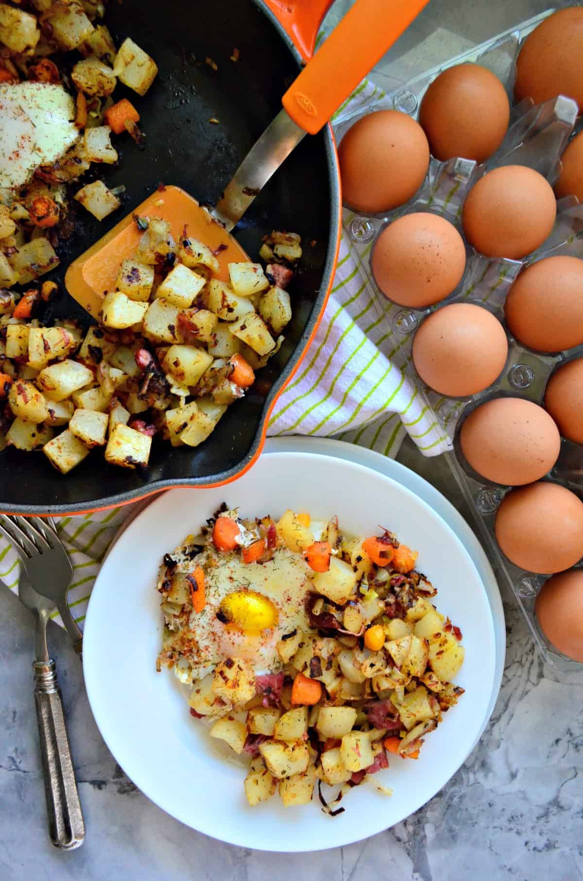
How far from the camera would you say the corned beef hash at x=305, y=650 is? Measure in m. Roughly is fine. Roughly 0.49m.
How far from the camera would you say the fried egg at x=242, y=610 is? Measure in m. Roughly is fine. Roughly 0.48m.
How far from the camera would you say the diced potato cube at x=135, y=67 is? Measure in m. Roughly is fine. Roughly 0.47m.
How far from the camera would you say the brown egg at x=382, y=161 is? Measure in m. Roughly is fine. Roughly 0.45m.
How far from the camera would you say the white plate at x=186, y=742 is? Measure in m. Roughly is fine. Roughly 0.51m.
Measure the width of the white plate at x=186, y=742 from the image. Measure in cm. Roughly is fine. Roughly 21cm.
